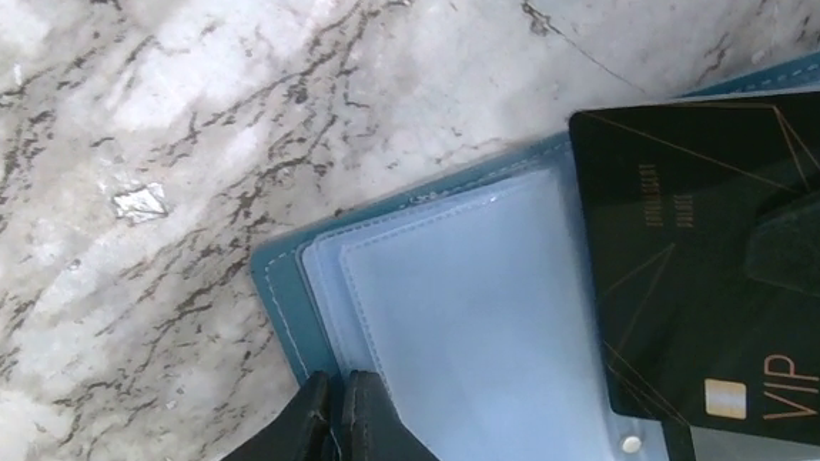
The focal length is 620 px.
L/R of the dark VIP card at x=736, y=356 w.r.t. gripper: Right
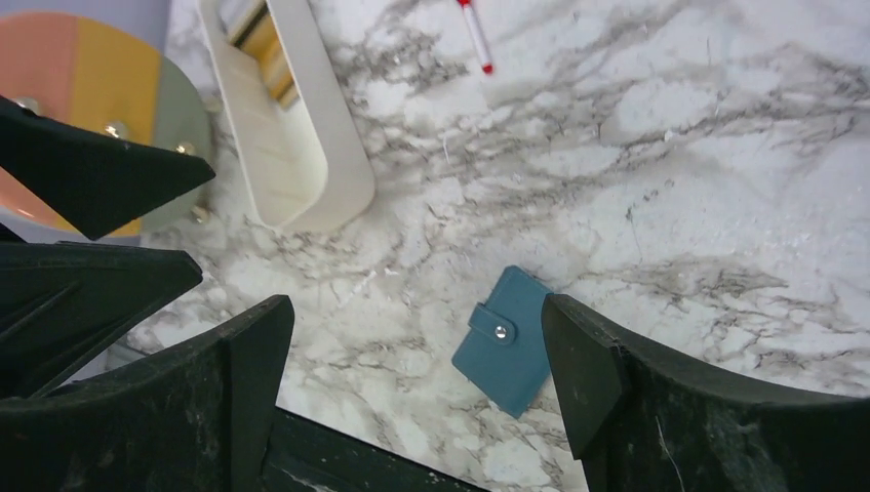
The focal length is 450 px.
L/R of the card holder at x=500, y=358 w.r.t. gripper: Right
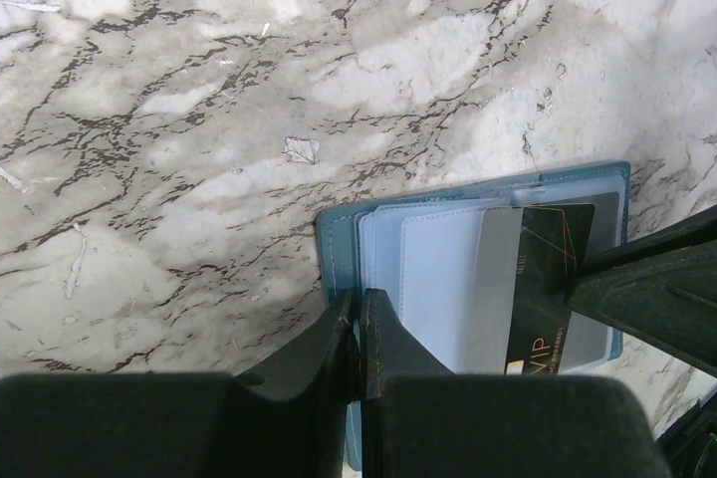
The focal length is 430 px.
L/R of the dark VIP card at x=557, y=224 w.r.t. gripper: Right
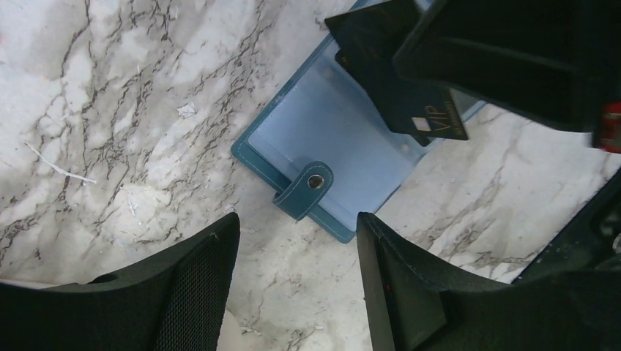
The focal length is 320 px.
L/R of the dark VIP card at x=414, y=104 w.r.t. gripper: Right
